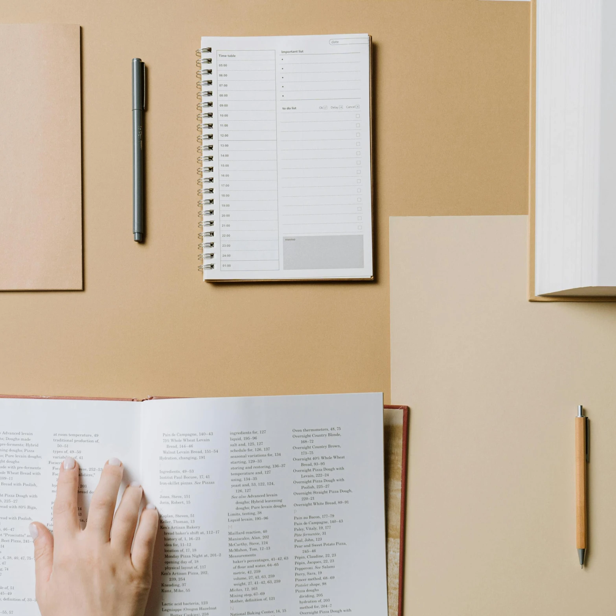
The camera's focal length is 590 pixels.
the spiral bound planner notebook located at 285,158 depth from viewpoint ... 46.7 cm
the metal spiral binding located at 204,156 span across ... 1.2 cm
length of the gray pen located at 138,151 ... 14.3 cm
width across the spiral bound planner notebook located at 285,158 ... 13.5 cm
